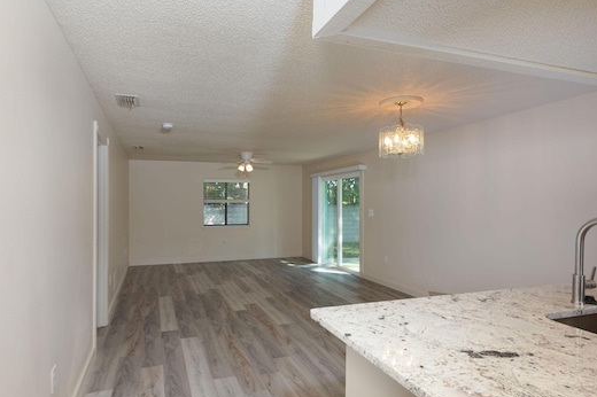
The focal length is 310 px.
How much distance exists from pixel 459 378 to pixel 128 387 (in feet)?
7.42

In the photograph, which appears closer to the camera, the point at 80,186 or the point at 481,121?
the point at 80,186

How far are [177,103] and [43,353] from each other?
2282mm

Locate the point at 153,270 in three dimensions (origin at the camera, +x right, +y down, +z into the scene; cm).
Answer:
(-296, 146, 605)

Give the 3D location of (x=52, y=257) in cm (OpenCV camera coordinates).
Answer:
(-126, 30, 148)

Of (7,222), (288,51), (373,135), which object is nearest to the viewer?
(7,222)

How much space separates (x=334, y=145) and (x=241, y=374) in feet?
12.3

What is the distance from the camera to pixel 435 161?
174 inches

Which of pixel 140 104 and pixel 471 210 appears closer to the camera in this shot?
pixel 140 104

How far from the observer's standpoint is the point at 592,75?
191cm

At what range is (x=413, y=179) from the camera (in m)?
4.77

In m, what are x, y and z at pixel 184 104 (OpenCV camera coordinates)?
(-1.11, -0.89, 2.96)

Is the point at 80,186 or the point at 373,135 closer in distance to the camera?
the point at 80,186

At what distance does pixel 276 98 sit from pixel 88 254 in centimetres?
204

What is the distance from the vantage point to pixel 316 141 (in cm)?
486

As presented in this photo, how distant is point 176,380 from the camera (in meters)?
2.19

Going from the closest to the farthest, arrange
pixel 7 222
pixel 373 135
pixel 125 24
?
1. pixel 7 222
2. pixel 125 24
3. pixel 373 135

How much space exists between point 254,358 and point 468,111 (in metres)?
3.27

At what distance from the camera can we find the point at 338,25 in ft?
4.12

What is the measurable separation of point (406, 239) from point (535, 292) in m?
3.24

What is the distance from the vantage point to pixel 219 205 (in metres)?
7.38

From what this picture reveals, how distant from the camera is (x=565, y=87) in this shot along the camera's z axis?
9.36 ft

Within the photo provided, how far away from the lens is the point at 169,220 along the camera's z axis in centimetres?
680
